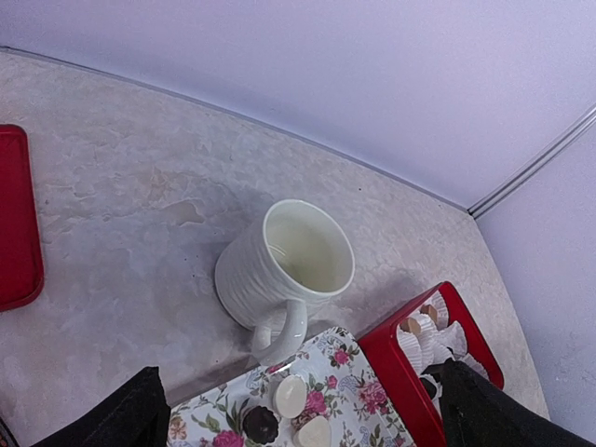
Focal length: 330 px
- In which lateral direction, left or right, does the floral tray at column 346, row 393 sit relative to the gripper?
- right
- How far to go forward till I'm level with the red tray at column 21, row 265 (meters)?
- roughly 0.092 meters
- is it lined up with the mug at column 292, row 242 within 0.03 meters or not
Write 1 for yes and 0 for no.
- 0
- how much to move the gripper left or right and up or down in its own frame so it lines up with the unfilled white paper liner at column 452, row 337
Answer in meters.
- right 0.213 meters; down 0.233 meters
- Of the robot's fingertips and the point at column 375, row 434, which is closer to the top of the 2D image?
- the robot's fingertips
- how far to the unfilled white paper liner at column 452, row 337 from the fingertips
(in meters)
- roughly 0.391 meters
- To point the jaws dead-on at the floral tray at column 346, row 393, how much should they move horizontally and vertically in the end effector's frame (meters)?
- right 0.046 meters; down 0.190 meters
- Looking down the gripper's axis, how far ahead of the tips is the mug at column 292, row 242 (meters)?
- roughly 0.207 meters
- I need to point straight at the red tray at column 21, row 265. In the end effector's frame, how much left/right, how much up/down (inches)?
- left 8.3 inches; down 0.9 inches
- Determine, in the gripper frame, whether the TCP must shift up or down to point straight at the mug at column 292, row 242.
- down
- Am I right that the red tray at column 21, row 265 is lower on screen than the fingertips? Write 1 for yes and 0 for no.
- 0
